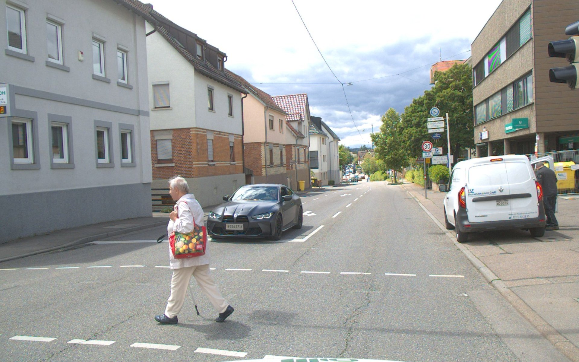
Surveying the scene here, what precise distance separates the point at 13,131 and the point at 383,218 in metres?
12.5

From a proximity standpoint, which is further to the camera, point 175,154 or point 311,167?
point 311,167

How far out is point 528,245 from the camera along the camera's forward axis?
9.61 metres

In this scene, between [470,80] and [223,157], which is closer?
[223,157]

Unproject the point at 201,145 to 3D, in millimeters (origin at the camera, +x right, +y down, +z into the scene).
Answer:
(-5304, -1788, 27761)

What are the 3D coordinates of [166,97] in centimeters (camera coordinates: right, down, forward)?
(-723, -432, 2746)

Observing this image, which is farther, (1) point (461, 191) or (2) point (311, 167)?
(2) point (311, 167)

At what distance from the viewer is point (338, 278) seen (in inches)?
302

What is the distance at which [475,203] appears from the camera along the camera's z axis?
10.4m

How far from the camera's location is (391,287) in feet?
22.8

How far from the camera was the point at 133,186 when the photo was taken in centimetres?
2006

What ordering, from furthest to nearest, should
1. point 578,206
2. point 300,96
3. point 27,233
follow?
point 300,96, point 578,206, point 27,233

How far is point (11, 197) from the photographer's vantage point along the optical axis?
13.6 m

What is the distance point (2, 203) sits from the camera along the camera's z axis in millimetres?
13291

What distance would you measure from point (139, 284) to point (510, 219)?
748cm

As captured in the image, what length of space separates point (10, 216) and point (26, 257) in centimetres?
262

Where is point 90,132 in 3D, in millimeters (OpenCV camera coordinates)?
(-7288, -1556, 17424)

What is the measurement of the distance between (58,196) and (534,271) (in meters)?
13.8

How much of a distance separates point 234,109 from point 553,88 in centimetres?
1962

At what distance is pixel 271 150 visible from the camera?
147 ft

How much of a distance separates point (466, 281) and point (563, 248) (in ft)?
9.57

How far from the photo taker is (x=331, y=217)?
19.1 metres

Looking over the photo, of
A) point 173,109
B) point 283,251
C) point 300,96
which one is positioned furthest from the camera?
point 300,96
